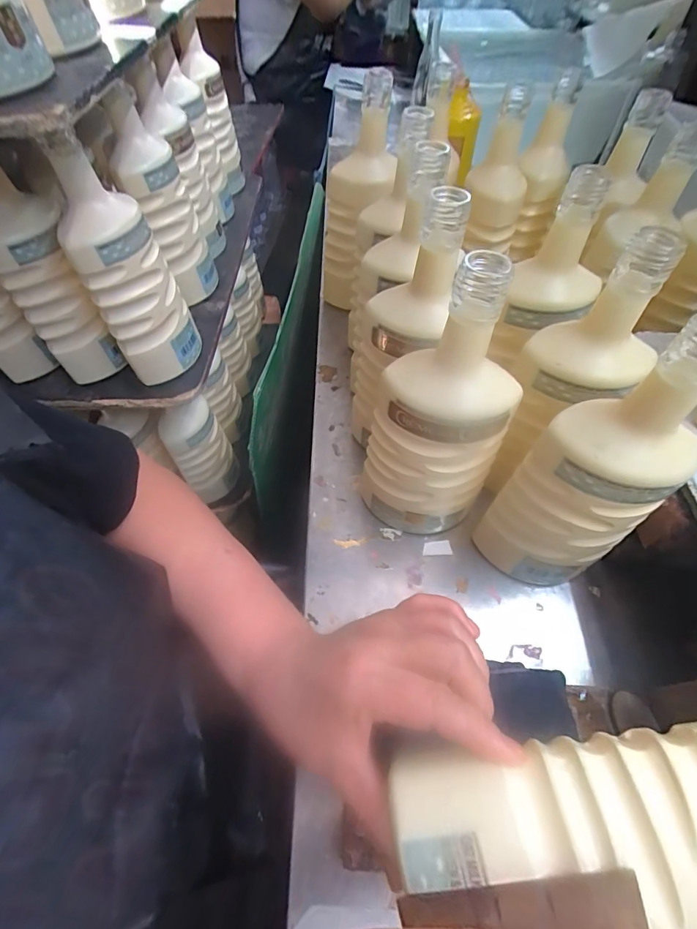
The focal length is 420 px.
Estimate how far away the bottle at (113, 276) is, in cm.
42.4
